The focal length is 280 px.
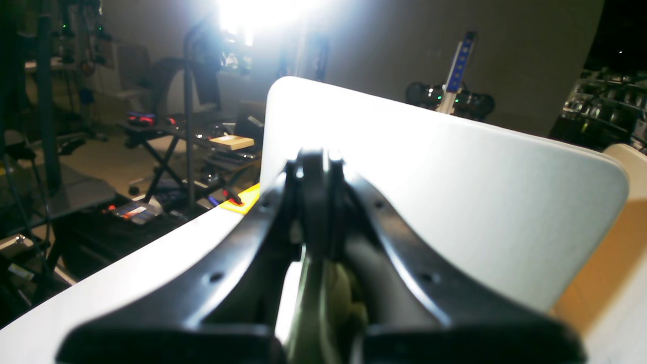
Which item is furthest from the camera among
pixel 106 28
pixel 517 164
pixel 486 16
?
pixel 106 28

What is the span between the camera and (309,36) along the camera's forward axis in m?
1.516

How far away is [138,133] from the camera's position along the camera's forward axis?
116.5cm

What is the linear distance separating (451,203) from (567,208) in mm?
190

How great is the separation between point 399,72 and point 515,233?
1.214m

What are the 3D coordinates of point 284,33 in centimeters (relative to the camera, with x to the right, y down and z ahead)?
(-22.3, -82.8, 153.4)

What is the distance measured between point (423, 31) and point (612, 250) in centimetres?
125.8

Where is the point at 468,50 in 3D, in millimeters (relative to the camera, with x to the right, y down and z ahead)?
(594, -542, 1136)

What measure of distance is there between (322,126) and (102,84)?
132.37 inches

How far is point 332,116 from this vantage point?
61.3 cm

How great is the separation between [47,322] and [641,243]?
115.7cm

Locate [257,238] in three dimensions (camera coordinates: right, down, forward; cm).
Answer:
(-1.8, 1.5, 7.3)

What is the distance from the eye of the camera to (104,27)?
2706mm

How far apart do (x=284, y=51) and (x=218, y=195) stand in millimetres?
957

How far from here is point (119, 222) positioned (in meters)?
1.136

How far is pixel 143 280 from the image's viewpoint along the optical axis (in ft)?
1.988

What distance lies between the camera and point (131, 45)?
8.880 ft

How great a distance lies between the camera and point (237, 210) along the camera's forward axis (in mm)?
924

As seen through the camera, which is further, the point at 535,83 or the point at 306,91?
the point at 535,83

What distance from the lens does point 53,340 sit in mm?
461

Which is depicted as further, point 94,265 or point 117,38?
point 117,38

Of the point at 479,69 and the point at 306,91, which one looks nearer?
the point at 306,91

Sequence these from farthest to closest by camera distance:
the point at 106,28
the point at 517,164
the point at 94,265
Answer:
1. the point at 106,28
2. the point at 94,265
3. the point at 517,164
